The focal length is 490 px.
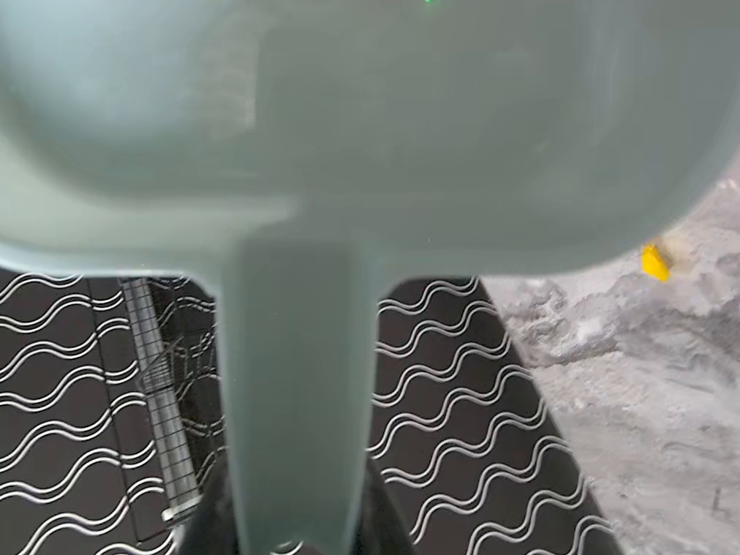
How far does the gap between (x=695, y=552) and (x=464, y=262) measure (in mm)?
524

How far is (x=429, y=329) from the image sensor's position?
0.654m

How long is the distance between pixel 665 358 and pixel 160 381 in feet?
1.543

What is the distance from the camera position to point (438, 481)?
1.931 ft

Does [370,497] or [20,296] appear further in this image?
[20,296]

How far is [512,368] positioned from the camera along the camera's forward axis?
66.7 cm

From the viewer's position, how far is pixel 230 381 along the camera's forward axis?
7.2 centimetres

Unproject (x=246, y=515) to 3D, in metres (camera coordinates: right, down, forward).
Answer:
(-0.020, 0.034, 0.078)

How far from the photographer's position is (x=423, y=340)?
2.118 ft

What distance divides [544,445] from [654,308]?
266 mm

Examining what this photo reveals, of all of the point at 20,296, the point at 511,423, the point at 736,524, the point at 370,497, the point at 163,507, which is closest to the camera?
the point at 370,497

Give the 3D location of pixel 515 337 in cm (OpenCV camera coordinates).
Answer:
(15.8, 5.8, 59.4)

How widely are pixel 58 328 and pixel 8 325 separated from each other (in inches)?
2.09

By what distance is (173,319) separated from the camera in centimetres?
55.9

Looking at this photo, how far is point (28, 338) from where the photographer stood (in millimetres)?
504

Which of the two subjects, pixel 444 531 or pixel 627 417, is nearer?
pixel 627 417

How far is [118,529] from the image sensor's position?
47.2 centimetres

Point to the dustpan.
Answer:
(297, 22)
